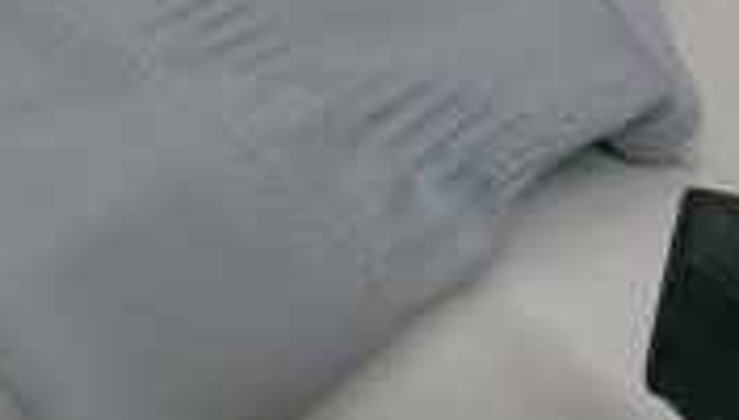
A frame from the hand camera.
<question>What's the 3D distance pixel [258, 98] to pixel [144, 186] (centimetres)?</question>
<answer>3.1 cm</answer>
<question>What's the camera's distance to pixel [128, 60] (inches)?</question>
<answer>6.9 in</answer>
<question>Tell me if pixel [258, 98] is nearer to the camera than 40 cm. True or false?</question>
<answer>true</answer>
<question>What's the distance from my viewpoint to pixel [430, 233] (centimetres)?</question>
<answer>16.4 cm</answer>
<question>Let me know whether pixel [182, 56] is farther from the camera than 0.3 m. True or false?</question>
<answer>false</answer>
